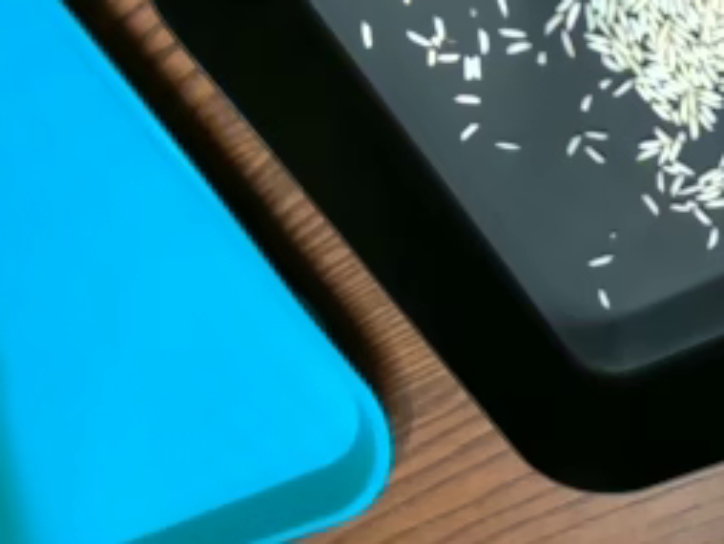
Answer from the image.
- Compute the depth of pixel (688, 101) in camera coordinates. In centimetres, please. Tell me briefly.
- 22.0 centimetres from the camera.
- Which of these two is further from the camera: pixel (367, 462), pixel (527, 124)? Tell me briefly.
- Farther: pixel (367, 462)
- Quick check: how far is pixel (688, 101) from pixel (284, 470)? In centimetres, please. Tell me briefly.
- My estimate is 19.6 centimetres.
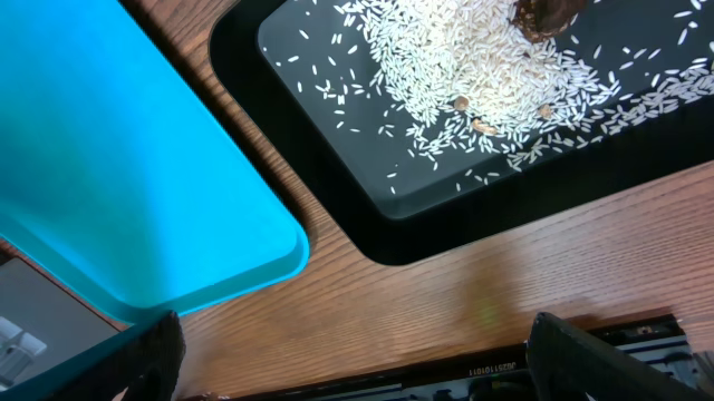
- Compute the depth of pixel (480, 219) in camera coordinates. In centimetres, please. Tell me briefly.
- 23.9 centimetres from the camera.
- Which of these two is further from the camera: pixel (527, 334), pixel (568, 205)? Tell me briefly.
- Farther: pixel (527, 334)
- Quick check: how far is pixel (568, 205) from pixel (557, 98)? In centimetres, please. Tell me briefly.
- My estimate is 6.2 centimetres.
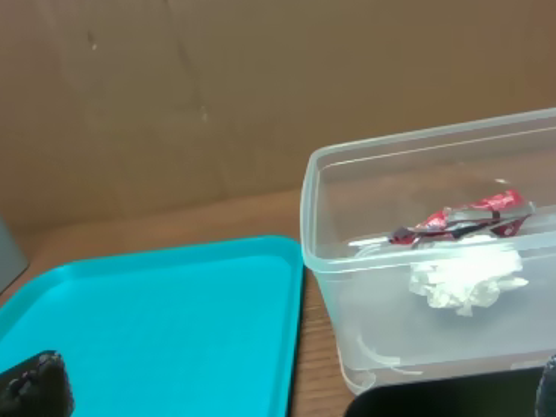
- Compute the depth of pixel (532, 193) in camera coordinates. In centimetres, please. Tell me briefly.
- 43.8 centimetres from the camera.
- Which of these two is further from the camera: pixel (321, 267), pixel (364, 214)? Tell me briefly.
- Farther: pixel (364, 214)
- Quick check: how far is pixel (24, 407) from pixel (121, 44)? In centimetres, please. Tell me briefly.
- My estimate is 55.8 centimetres.
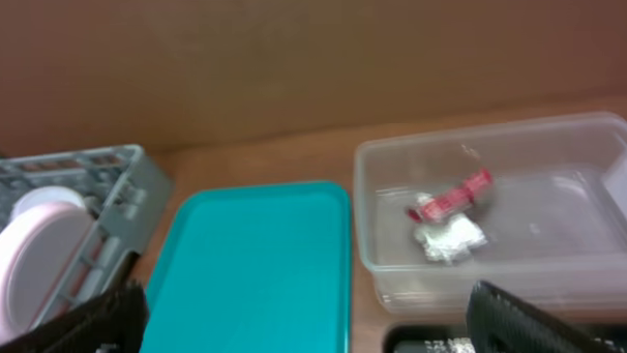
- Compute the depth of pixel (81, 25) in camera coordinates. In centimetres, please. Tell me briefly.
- 51.8 centimetres from the camera.
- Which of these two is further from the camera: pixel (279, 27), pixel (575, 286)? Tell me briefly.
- Farther: pixel (279, 27)
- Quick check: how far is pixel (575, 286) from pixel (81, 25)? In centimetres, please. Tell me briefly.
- My estimate is 76.4 centimetres.
